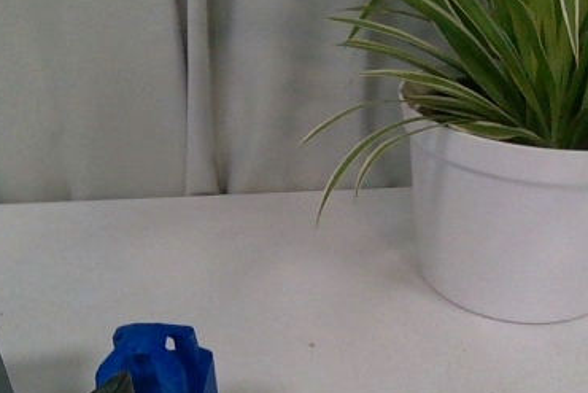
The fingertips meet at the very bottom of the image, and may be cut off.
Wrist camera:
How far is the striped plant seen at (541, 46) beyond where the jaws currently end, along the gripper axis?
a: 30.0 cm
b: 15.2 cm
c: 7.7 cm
a
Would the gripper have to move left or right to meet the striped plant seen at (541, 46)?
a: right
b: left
a
